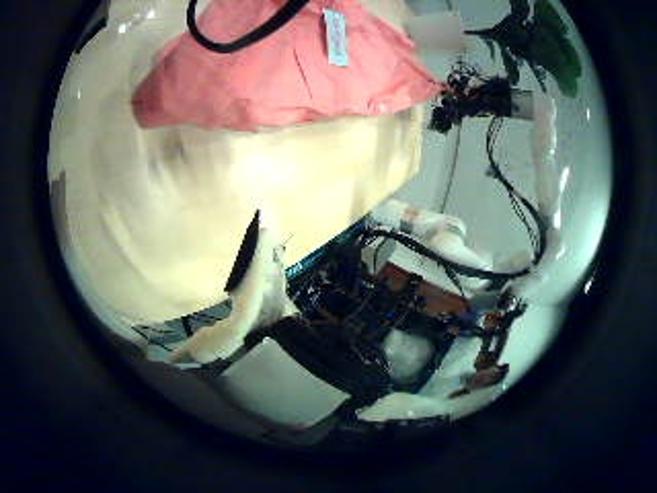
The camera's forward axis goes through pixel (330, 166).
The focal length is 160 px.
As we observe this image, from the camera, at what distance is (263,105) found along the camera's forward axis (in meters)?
0.16

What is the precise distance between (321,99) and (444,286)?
6.125ft

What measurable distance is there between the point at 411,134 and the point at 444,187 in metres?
0.80

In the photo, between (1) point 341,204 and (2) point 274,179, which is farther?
(1) point 341,204

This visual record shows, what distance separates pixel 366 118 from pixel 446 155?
0.99 meters

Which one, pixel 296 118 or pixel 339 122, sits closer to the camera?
pixel 296 118

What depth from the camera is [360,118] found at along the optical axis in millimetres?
319

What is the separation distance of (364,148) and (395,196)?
1201mm

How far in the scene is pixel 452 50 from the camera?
27.03 inches

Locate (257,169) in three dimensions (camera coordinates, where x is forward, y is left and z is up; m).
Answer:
(0.193, 0.096, -0.004)

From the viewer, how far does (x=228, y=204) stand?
173mm

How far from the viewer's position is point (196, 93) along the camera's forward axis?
110mm

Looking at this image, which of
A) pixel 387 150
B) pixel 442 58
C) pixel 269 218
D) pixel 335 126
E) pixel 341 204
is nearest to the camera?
pixel 269 218

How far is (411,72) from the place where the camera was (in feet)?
1.23

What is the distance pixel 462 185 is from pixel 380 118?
3.442ft

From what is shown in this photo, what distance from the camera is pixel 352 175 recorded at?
1.120 ft

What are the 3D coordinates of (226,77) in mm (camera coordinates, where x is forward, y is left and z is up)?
(127, 108, 93)

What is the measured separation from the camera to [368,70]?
28.9 cm

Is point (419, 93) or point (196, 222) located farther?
point (419, 93)

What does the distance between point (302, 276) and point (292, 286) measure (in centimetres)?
4.5

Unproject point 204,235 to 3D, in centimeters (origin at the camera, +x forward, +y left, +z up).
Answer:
(15.2, 16.2, -8.8)

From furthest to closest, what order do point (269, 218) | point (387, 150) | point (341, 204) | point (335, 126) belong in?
point (387, 150), point (341, 204), point (335, 126), point (269, 218)

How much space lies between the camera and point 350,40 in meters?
0.24
